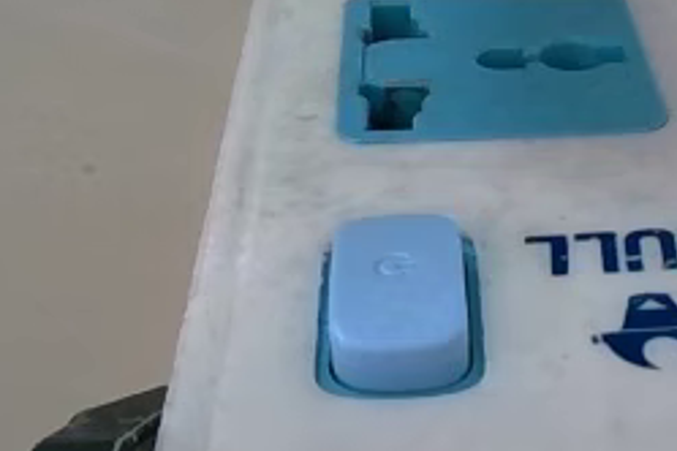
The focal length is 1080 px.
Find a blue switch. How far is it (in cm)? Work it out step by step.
Pixel: (398, 305)
Endpoints: (327, 304), (469, 304)
Size in the image = 469 - 327 = 142 px
Physical size: about 1.0 cm
Distance from the camera = focal length * physical size / size in the image = 1080 * 1.0 / 142 = 7.6 cm
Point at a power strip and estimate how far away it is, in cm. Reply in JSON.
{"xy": [536, 387], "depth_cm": 7.7}
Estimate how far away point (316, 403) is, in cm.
7.7
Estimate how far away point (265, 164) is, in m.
0.100
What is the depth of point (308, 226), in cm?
9.2
